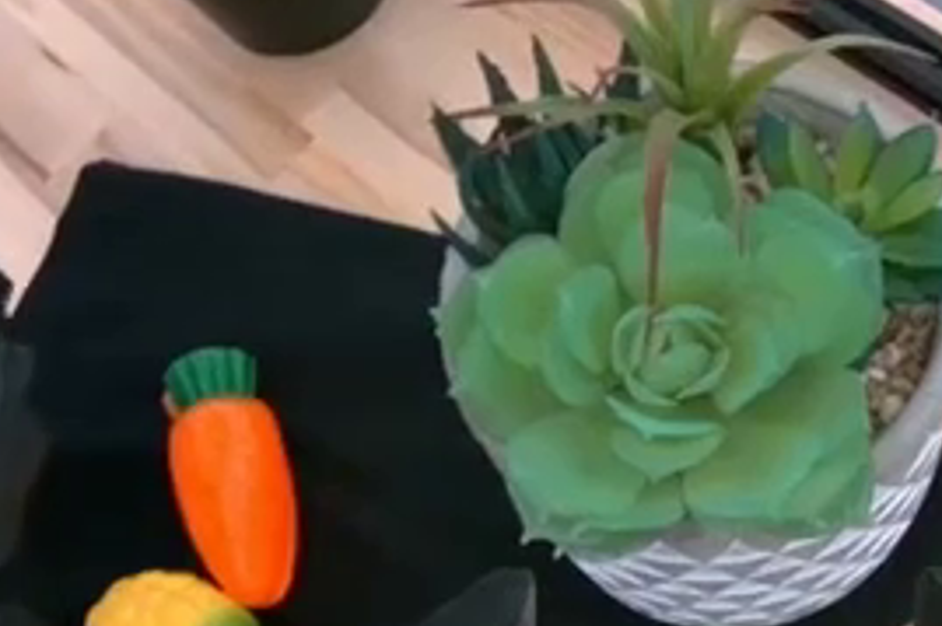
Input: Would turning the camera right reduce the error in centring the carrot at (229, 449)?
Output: no
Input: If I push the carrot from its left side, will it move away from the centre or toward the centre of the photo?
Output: toward the centre
